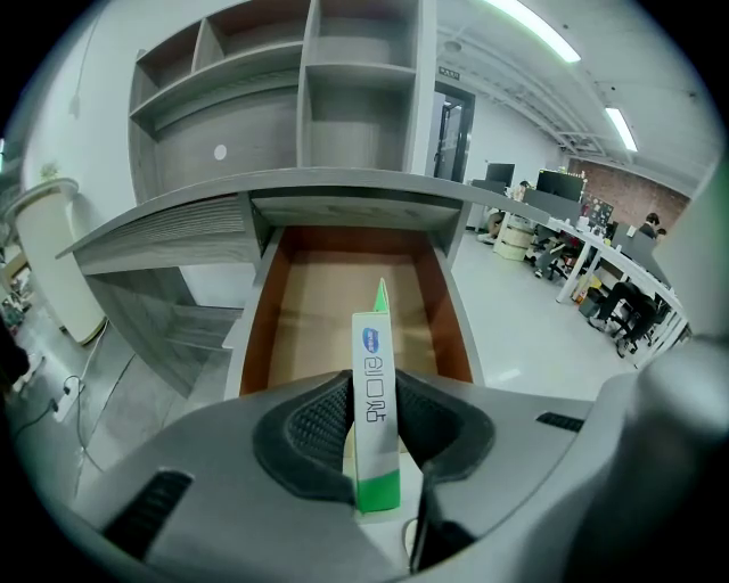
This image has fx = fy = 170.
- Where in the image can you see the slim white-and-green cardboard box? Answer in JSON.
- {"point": [376, 370]}
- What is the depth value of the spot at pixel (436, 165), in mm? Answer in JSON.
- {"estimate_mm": 2952}
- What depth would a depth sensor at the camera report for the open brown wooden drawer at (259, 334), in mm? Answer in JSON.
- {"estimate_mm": 130}
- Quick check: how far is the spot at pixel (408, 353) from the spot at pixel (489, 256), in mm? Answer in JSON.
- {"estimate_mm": 2426}
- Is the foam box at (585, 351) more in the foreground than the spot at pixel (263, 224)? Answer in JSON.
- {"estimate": null}
